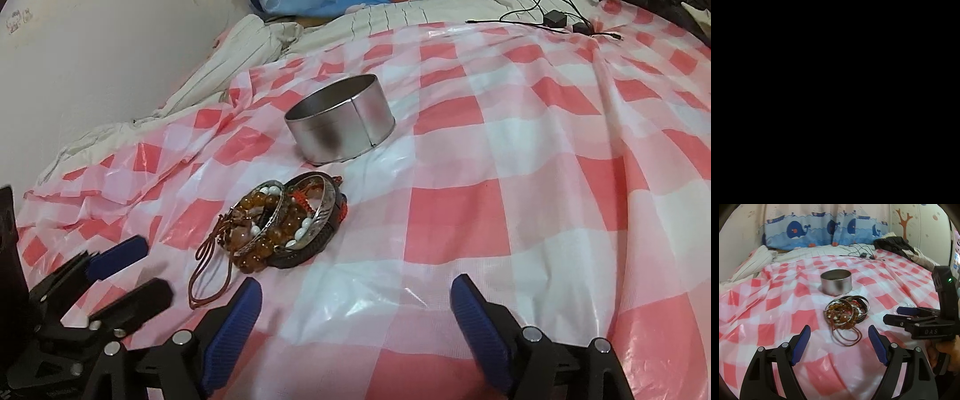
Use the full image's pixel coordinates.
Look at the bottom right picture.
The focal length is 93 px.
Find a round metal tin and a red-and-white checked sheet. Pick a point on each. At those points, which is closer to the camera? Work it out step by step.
Round metal tin: pixel (836, 284), depth ≈ 25.0 cm
Red-and-white checked sheet: pixel (779, 312), depth ≈ 18.1 cm
Compare the depths: 18.1 < 25.0
Closer: red-and-white checked sheet
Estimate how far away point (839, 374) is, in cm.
9.5
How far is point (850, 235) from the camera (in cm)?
85.4
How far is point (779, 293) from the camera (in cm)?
24.1
